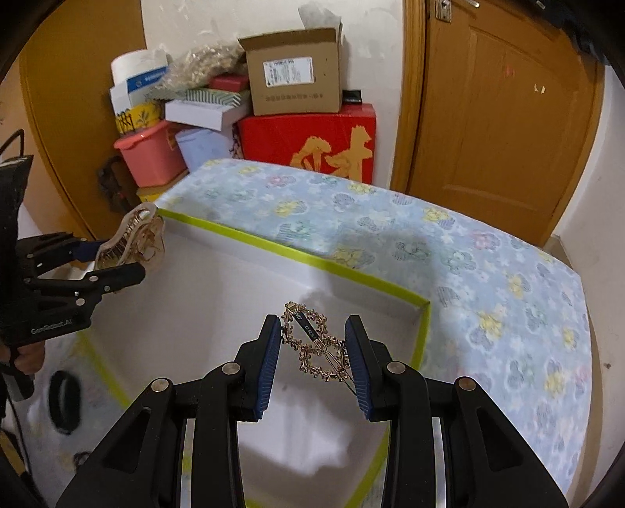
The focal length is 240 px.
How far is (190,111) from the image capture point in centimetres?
49.1

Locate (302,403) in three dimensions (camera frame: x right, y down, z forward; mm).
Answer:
(-5, 85, 127)

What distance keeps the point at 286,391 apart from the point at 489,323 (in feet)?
0.53

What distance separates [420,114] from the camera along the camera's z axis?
1.981 feet

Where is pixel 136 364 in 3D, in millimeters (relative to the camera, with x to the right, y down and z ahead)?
(-138, 80, 140)

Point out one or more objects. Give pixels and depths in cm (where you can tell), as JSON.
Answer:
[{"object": "blue floral cloth", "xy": [391, 219], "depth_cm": 22.7}, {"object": "black ring", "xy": [63, 396]}, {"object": "gold ornate hair clip", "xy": [315, 346], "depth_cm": 11.8}]

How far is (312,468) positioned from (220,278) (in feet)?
0.52

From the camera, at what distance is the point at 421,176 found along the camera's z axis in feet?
2.47

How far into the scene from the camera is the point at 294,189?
0.27m

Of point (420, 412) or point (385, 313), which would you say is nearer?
point (420, 412)

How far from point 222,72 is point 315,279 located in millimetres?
638

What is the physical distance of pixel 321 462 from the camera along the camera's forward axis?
102 mm

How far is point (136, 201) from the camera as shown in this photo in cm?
69.0

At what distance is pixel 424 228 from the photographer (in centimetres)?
21.8

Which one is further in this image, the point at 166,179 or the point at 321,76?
the point at 166,179

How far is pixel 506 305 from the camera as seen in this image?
155mm

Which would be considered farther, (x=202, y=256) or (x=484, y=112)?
(x=484, y=112)

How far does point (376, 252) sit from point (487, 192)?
851 millimetres
